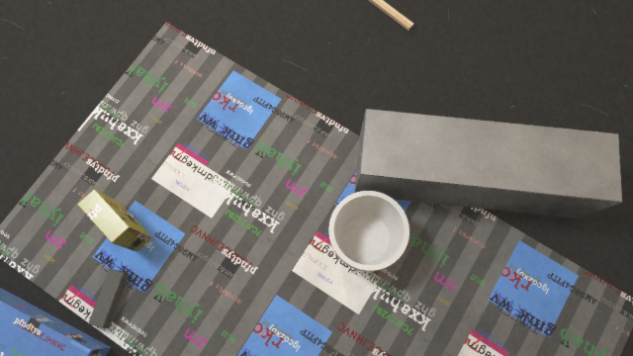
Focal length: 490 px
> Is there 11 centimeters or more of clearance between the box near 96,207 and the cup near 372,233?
yep
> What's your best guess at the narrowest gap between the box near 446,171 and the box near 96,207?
23 centimeters
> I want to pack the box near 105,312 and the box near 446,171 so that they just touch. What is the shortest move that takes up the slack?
26 centimeters
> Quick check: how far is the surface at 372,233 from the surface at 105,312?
29 centimeters
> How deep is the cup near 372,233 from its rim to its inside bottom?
5 centimeters
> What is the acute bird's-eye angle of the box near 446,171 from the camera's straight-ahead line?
82 deg
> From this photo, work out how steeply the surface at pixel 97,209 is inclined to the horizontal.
0 deg
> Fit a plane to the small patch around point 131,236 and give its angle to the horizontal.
90 deg
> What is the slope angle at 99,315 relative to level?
0 deg
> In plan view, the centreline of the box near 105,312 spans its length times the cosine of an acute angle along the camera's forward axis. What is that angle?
17 deg
